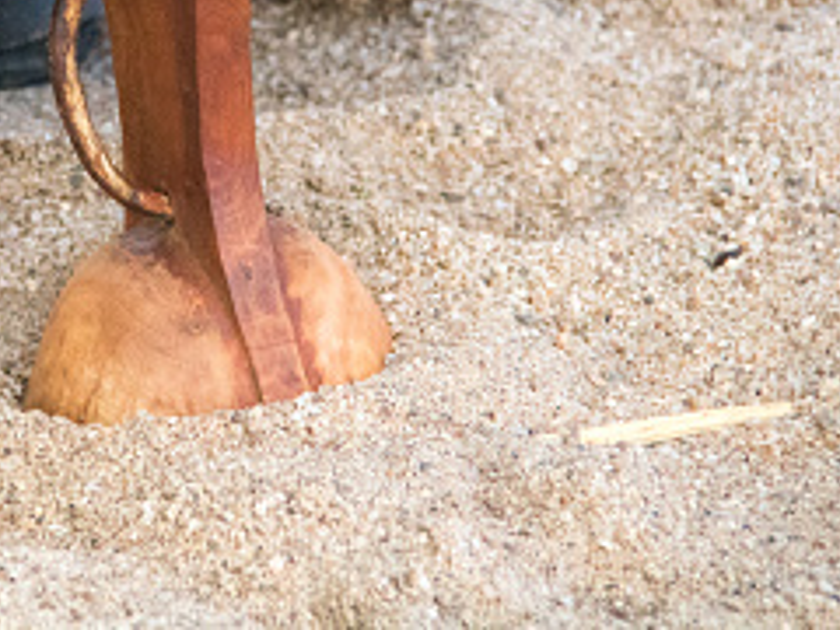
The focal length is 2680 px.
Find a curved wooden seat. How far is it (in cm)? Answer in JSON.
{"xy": [197, 113], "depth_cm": 87.0}
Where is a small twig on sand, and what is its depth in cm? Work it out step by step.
Position in the image: (684, 425)
Edge pixels: (582, 439), (796, 407)
Apparent size = √((796 − 582)² + (439 − 407)²) = 216 px
Real size ≈ 7.0 cm
Distance from the camera = focal length × real size ÷ apparent size = 2680 × 7.0 ÷ 216 = 86.9 cm
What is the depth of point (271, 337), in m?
0.875
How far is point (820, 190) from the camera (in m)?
0.997
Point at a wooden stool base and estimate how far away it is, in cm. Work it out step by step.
Position in the image: (194, 327)
Edge pixels: (36, 351), (376, 306)
Apparent size = √((376 − 36)² + (351 − 306)²) = 343 px
Real size ≈ 11.2 cm
Distance from the camera = focal length × real size ÷ apparent size = 2680 × 11.2 ÷ 343 = 87.5 cm
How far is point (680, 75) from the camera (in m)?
1.092
